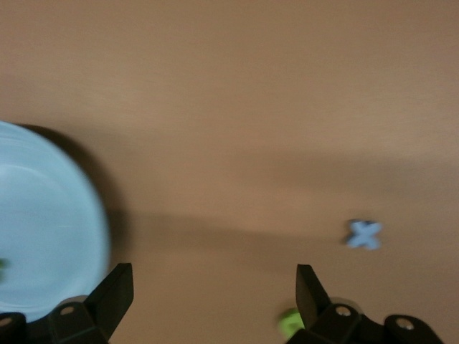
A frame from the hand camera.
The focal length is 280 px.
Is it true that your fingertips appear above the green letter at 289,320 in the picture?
yes
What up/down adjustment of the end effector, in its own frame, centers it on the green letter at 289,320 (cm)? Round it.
down: 8
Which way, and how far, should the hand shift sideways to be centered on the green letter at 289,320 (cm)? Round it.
right: 6
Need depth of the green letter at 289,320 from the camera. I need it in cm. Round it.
25
